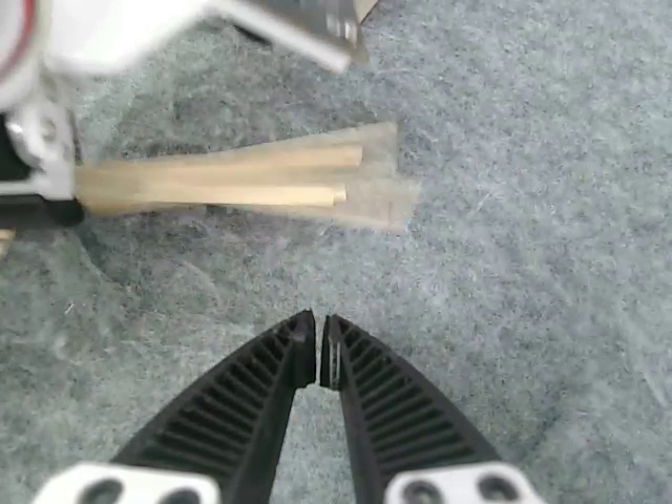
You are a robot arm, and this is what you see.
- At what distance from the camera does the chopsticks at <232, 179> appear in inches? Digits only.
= 7.1
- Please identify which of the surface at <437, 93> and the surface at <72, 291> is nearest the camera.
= surface at <72, 291>
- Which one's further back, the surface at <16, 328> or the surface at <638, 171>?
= surface at <638, 171>
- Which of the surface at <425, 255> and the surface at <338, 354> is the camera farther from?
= surface at <425, 255>
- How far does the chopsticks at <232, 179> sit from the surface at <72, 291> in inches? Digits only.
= 2.9
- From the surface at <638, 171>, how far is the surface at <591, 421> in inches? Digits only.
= 4.5
